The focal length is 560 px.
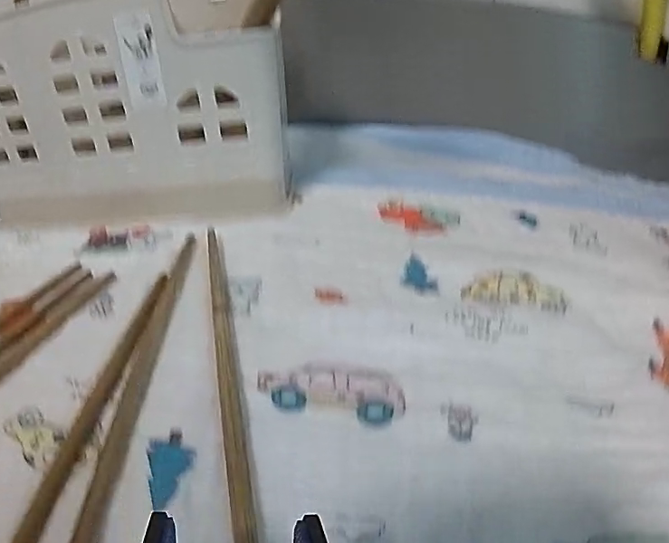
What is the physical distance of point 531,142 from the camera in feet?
1.32

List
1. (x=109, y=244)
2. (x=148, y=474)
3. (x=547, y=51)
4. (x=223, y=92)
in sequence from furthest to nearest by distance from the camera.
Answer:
(x=547, y=51)
(x=109, y=244)
(x=223, y=92)
(x=148, y=474)

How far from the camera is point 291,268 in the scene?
27.4 centimetres

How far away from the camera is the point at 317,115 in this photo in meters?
0.40

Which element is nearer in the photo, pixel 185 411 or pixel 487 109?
pixel 185 411

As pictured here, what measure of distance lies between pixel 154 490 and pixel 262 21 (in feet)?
0.71

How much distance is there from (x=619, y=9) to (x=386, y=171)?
239 millimetres

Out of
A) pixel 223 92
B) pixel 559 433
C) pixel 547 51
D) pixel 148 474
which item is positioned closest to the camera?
pixel 148 474

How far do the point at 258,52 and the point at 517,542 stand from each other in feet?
0.79

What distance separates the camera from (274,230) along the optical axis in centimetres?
30.3

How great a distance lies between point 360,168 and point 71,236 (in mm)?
188

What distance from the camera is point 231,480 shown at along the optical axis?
0.17 m

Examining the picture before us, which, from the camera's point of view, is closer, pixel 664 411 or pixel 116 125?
pixel 664 411

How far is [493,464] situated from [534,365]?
0.06 meters

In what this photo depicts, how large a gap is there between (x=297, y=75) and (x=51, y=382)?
0.28m

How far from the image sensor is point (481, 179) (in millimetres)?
362

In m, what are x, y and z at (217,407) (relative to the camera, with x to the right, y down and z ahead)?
(-0.043, 0.051, 0.200)

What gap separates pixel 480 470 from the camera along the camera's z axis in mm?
180

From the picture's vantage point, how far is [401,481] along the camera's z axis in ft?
0.58

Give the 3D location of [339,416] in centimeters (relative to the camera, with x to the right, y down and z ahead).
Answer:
(0.2, 5.3, 19.9)

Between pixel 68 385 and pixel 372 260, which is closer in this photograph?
pixel 68 385

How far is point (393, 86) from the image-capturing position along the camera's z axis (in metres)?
0.39

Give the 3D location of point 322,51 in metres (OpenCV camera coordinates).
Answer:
(-0.003, -0.158, 0.376)
